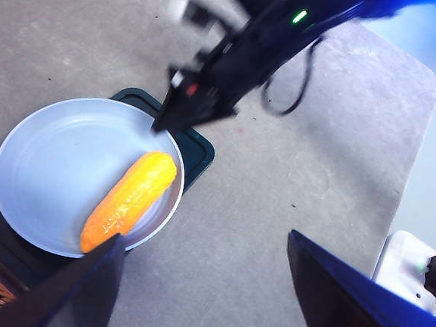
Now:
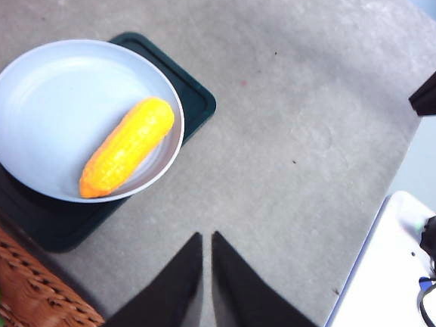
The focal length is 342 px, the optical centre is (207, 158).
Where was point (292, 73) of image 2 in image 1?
[287, 119]
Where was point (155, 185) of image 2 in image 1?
[157, 235]
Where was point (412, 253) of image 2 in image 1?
[418, 295]
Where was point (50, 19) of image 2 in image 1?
[55, 79]
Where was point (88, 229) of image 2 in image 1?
hidden
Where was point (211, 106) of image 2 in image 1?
[210, 154]
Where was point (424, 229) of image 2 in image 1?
[427, 269]
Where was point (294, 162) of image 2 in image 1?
[293, 206]
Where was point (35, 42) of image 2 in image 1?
[42, 101]
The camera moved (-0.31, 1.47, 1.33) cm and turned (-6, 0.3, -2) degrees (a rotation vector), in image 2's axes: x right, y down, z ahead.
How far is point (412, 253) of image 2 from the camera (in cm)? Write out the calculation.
In image 1: (418, 295)
Lens distortion: small
Corrected for the turn = (418, 295) rotated by (6, -0.3, 2) degrees = (404, 261)
Parallax in x = 404 − 412 = -8 px, too small to triangulate
Depth ≈ 44.2 cm
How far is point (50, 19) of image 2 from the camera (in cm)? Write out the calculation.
In image 1: (55, 79)
Lens distortion: small
Corrected for the turn = (55, 79) rotated by (6, -0.3, 2) degrees = (52, 34)
Parallax in y = 34 − 19 = 15 px
Pixels from centre = 34 − 158 = -124 px
Depth = (focal length × move down − pixels from centre × move ahead) / parallax = (342 × 1.47 − (-124) × 1.33) / 15 = (502.74 − (-164.92)) / 15 = 667.66 / 15 = 44.5 cm
